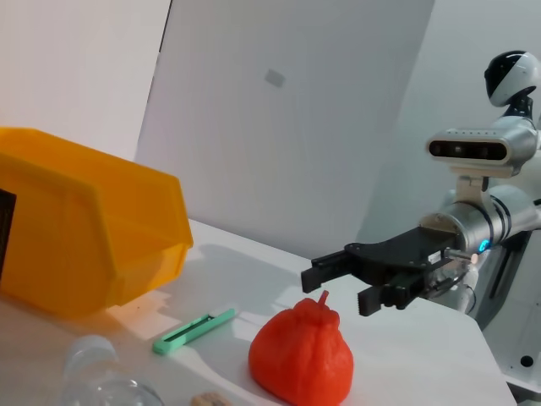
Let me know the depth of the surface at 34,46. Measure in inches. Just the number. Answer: 22.1
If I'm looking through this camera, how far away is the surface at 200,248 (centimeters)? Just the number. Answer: 72.4
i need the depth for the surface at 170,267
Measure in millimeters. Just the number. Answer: 493
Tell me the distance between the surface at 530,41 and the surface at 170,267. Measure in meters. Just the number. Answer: 2.325
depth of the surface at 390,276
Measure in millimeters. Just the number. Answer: 407
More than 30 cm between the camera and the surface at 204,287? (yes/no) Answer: yes
